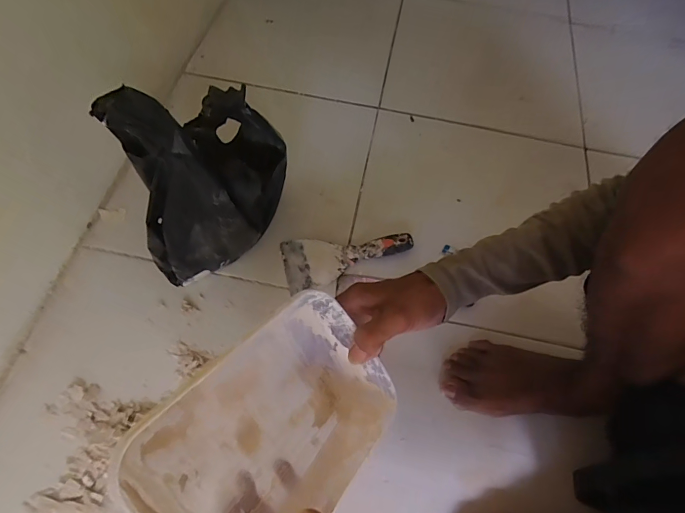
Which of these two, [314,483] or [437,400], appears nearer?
[314,483]

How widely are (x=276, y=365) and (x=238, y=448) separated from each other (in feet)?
0.255

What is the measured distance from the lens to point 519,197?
0.734 m

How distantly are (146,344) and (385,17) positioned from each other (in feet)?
3.300

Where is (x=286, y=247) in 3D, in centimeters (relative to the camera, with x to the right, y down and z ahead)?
(-8.7, -1.3, 60.2)

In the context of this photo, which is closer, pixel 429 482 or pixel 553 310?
pixel 429 482

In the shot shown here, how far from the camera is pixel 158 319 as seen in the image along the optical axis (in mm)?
545

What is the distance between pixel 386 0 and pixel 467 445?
1010mm

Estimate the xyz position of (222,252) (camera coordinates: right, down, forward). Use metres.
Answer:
(-0.171, -0.005, 0.549)

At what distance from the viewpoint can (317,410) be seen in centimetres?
38.0

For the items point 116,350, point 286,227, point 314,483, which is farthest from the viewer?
point 286,227

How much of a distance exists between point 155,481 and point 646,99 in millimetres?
1431

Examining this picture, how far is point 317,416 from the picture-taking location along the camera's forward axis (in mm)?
378

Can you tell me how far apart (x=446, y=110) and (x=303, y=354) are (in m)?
1.245

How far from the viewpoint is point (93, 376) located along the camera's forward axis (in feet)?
1.663

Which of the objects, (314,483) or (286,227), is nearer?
(314,483)

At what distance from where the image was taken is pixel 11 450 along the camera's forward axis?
465mm

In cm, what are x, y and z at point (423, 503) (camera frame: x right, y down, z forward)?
(9.8, 30.0, 46.7)

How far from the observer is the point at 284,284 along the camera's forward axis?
577mm

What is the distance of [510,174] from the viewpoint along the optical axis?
28.90 inches

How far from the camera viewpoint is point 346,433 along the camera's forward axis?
34.4 centimetres

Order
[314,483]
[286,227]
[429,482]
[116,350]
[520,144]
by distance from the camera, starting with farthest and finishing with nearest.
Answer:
[520,144] → [286,227] → [116,350] → [429,482] → [314,483]

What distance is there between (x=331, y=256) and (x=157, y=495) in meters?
0.377
